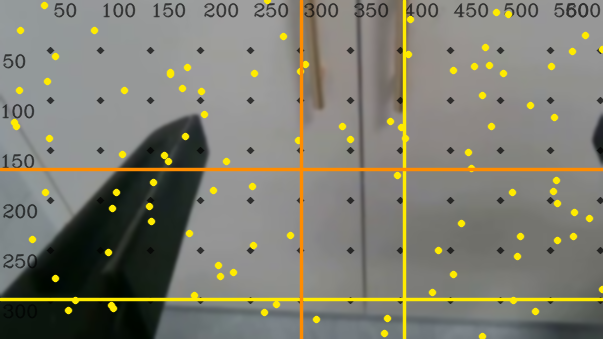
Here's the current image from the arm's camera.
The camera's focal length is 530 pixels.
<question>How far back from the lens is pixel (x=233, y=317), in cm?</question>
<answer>92.5 cm</answer>
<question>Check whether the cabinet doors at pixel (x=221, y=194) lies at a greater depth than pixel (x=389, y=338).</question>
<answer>No</answer>
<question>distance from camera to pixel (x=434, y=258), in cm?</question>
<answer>67.8 cm</answer>
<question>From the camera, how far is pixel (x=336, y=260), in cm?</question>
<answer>69.5 cm</answer>
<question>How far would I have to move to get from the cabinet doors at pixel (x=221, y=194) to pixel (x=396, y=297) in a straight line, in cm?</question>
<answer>30.4 cm</answer>
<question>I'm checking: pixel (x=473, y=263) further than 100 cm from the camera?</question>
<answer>No</answer>
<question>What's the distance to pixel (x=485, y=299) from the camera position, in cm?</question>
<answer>74.0 cm</answer>
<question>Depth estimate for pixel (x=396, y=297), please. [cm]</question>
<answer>75.1 cm</answer>
